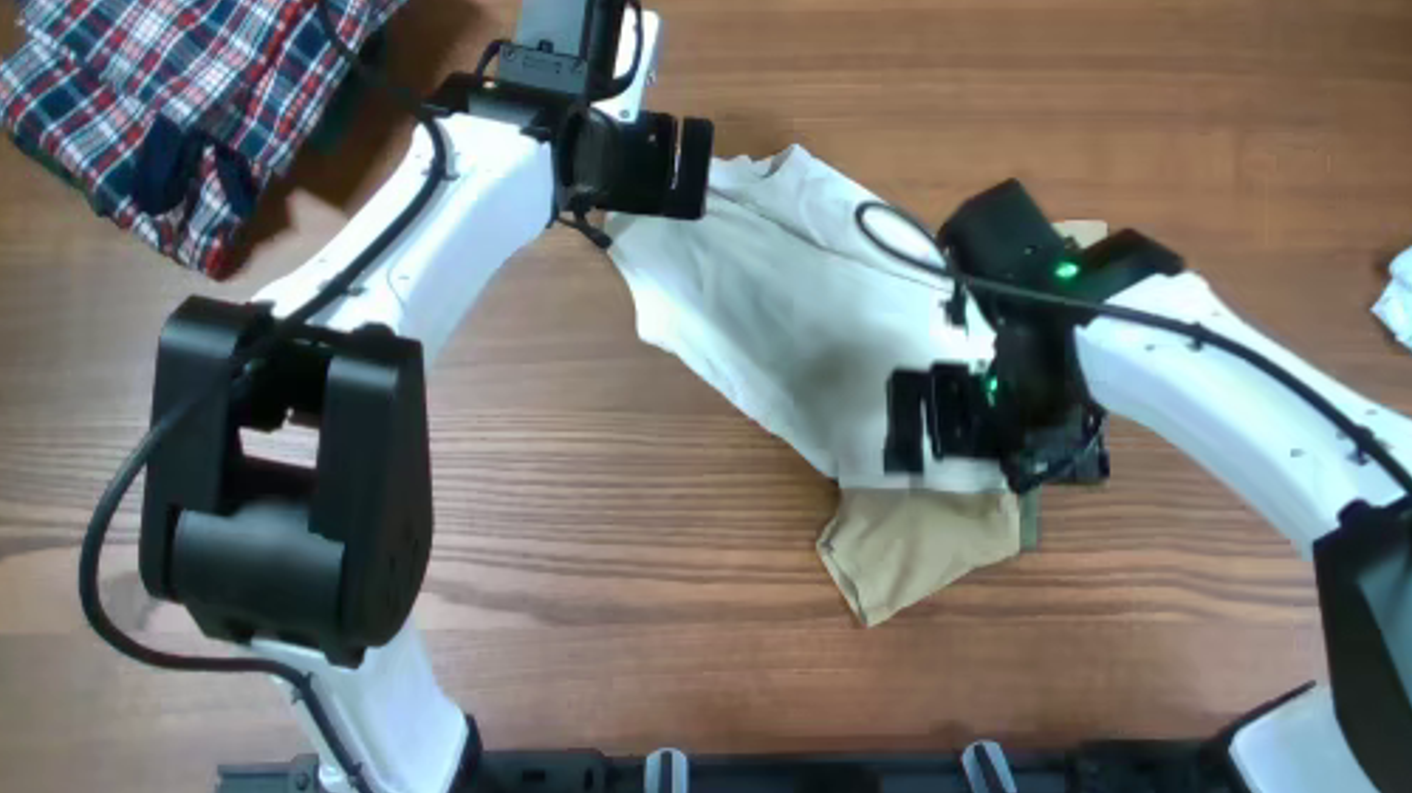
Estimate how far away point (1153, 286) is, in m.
0.599
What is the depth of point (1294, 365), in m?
0.527
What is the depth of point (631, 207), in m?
0.822
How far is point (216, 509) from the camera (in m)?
0.474
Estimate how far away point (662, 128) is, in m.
0.816
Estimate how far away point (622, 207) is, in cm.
82.3
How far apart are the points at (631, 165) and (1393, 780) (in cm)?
54.0
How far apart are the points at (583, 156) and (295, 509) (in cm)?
25.4
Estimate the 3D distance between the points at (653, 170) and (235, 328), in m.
0.379
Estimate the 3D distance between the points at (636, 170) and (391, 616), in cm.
38.9
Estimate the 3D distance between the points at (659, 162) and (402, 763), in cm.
38.4
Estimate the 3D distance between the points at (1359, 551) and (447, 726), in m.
0.458
